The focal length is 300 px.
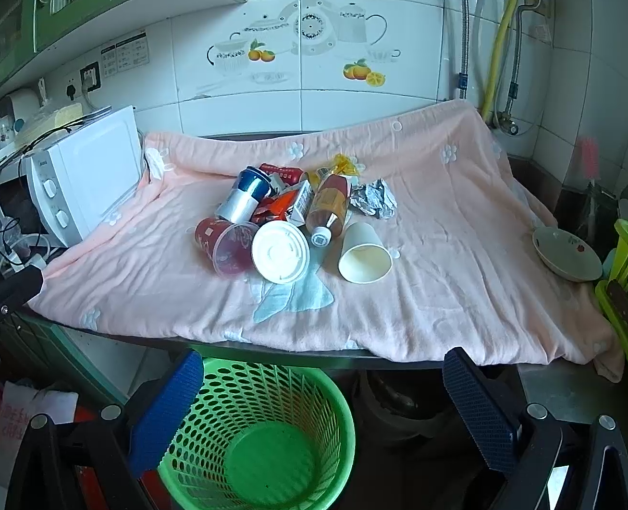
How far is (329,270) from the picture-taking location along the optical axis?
458 millimetres

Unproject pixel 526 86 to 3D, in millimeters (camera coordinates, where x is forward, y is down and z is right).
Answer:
(516, -438, 535)

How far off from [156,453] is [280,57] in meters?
0.732

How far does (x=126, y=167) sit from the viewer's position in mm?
604

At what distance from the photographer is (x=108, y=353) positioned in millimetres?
573

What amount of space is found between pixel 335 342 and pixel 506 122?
0.655 metres

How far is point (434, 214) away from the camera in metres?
0.588

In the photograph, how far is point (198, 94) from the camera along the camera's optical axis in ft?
2.092

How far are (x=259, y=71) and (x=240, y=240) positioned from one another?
17.82 inches

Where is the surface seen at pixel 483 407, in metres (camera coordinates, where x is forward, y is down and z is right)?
(0.071, 0.047, 0.052)

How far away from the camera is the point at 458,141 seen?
1.902 feet

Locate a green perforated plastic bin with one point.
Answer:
(258,448)

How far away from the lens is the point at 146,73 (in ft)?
1.934

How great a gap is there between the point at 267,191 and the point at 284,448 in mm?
503

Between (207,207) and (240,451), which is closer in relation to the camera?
(240,451)

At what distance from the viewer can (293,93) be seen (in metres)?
0.634

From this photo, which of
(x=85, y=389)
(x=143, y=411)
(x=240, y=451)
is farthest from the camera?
(x=85, y=389)

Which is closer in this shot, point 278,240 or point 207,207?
point 278,240
